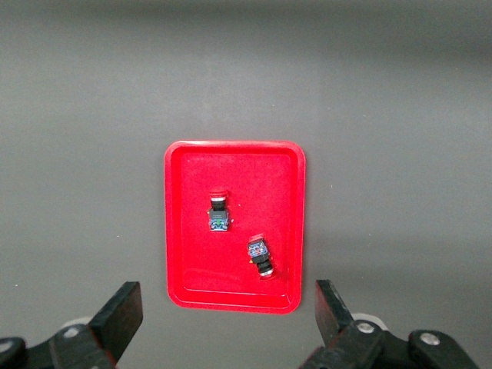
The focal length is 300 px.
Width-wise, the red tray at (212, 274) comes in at 269 mm.
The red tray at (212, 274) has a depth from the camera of 614 mm.
